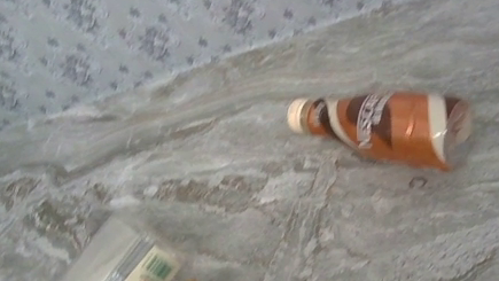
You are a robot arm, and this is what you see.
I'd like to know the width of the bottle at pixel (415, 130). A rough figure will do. approx. 50 mm
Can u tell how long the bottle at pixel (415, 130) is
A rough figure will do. approx. 165 mm
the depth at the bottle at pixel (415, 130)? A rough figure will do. approx. 328 mm
